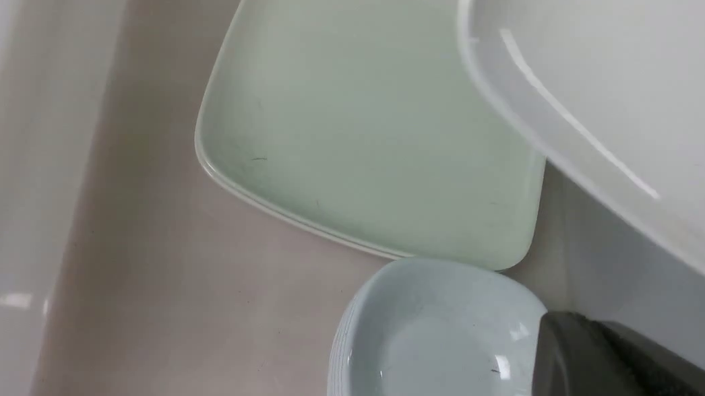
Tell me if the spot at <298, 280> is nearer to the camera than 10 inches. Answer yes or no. no
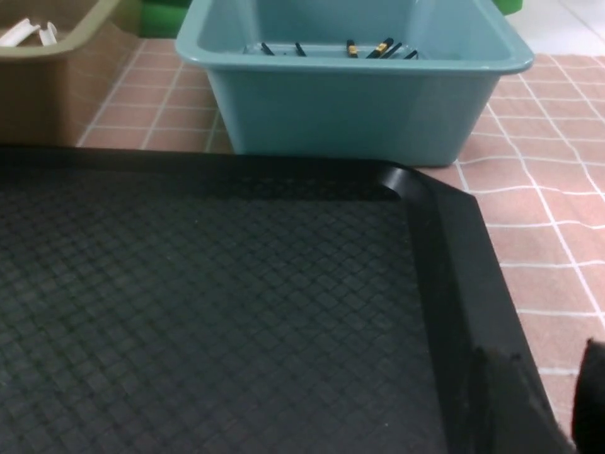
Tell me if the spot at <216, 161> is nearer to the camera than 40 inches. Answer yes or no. yes
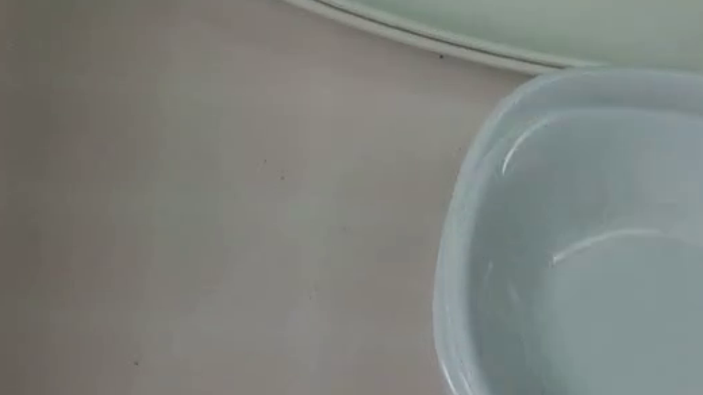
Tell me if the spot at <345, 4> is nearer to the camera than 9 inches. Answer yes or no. no
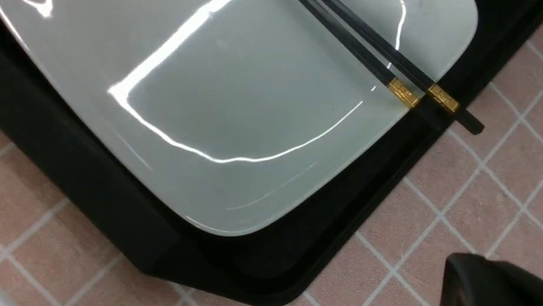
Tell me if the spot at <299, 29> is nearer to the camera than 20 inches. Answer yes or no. yes
